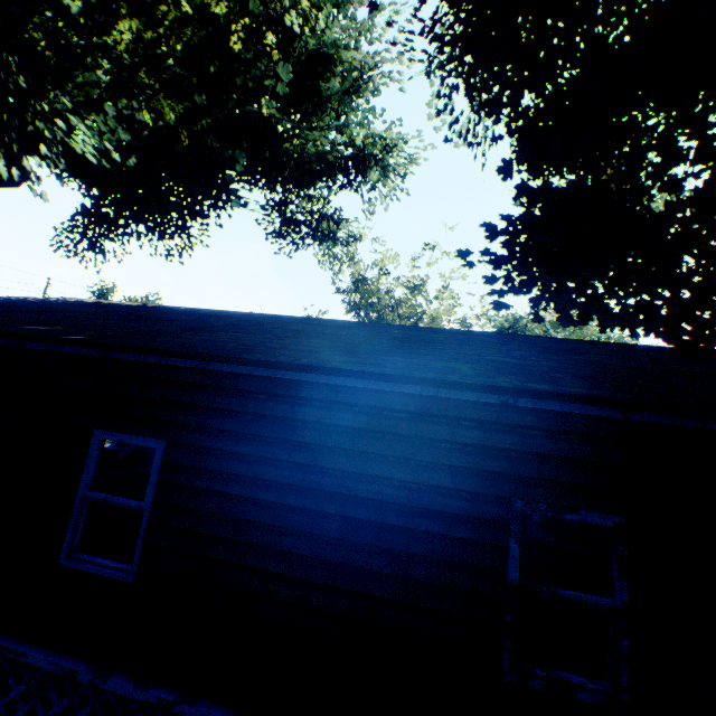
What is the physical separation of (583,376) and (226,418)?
3.80 m

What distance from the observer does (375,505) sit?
149 inches

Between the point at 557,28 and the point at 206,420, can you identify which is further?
the point at 557,28

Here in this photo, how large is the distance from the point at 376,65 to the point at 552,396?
2750cm

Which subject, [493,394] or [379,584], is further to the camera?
[379,584]

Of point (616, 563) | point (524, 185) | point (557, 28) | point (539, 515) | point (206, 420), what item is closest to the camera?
point (616, 563)

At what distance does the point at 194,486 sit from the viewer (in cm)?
418

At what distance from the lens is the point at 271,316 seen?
31.6 feet

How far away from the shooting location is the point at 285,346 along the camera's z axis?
3.81 meters

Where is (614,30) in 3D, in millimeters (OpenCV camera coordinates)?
(5477, -6980, 7637)

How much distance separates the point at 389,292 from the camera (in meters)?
29.7

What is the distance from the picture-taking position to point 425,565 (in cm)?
360

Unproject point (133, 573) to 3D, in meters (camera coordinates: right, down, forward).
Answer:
(-2.56, 2.46, 4.08)

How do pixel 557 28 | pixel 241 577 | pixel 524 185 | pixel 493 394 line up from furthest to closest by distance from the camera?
pixel 524 185
pixel 557 28
pixel 241 577
pixel 493 394

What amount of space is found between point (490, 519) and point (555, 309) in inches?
151

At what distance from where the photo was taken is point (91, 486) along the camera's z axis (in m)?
4.52

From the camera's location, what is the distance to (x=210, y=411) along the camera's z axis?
4.34 m

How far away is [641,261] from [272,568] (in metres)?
7.63

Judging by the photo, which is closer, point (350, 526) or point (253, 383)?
point (350, 526)

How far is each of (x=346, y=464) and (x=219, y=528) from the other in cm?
161

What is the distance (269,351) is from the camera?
3340mm

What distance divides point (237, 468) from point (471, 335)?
557cm

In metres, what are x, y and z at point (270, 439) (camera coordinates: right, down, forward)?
(-1.01, 0.94, 4.14)
